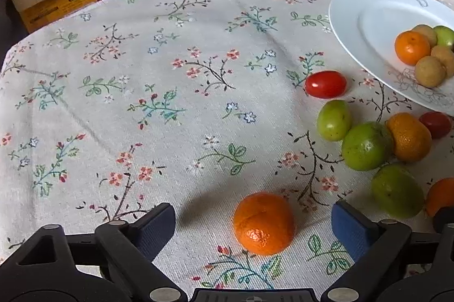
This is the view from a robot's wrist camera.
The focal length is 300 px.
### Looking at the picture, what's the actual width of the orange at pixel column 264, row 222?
Edge to edge, the orange at pixel column 264, row 222 spans 3.1 cm.

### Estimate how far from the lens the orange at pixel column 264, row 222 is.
The orange at pixel column 264, row 222 lies at roughly 14.3 cm from the camera.

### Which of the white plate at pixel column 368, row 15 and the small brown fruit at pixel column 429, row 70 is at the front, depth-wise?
Of the white plate at pixel column 368, row 15 and the small brown fruit at pixel column 429, row 70, the lower depth value goes to the small brown fruit.

